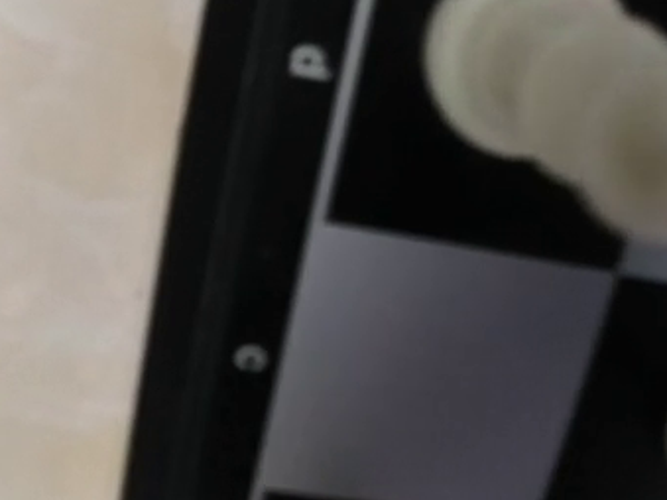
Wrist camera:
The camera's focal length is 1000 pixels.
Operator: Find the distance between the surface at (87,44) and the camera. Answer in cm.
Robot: Roughly 10.7 cm.
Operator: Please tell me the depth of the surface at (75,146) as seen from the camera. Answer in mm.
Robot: Roughly 111 mm.
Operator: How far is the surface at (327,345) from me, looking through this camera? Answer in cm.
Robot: Roughly 10.4 cm.
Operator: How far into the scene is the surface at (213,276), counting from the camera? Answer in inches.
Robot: Roughly 4.0 in.
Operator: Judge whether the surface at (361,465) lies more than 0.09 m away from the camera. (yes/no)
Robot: Yes.
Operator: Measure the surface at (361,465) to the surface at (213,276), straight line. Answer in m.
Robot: Roughly 0.027 m.
